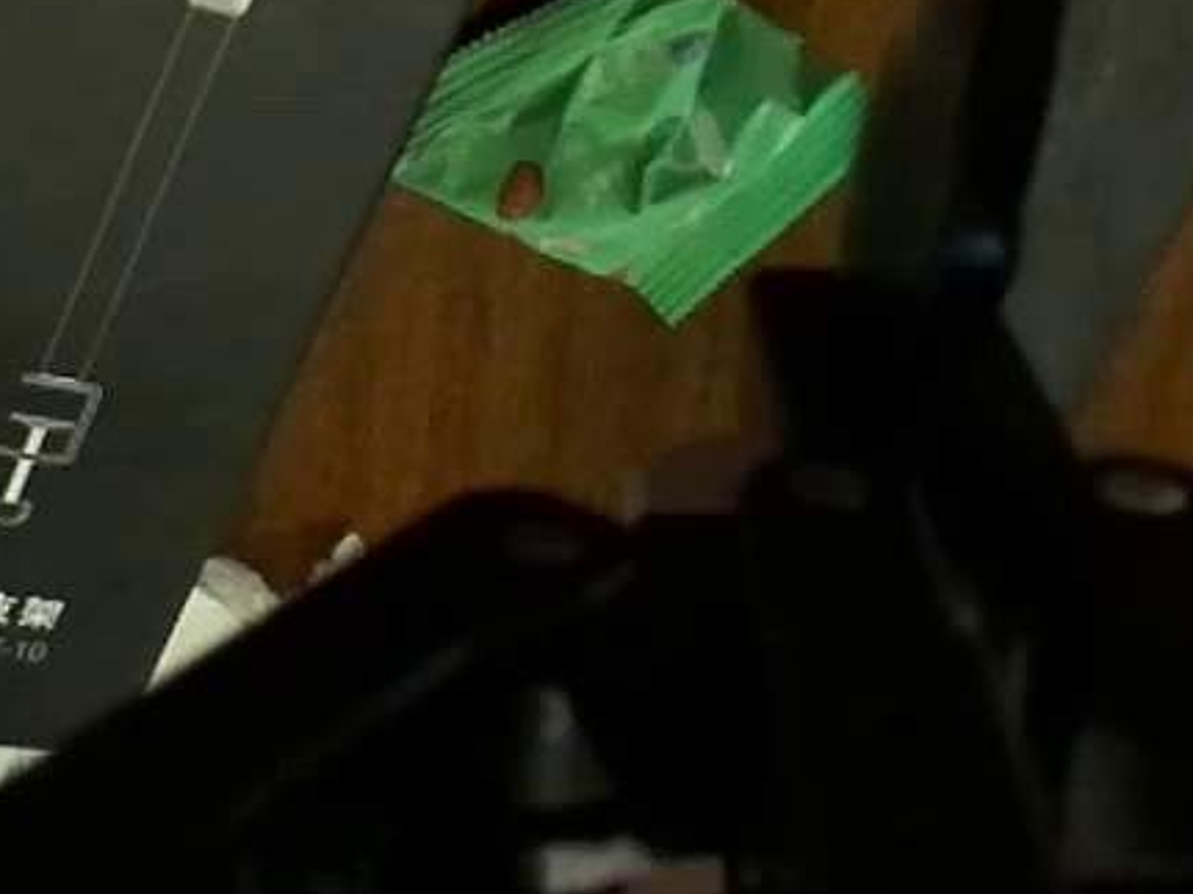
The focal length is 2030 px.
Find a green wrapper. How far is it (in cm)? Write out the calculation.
Location: (640, 123)
Edge pixels: (534, 245), (745, 7)
Apparent span = √((745 − 534)² + (245 − 7)²) = 318 px
Real span ≈ 6.8 cm
Distance = focal length × real span ÷ apparent span = 2030 × 6.8 ÷ 318 = 43.4 cm
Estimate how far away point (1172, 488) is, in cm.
12.8
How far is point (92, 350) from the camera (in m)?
0.38
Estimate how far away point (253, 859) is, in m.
0.09
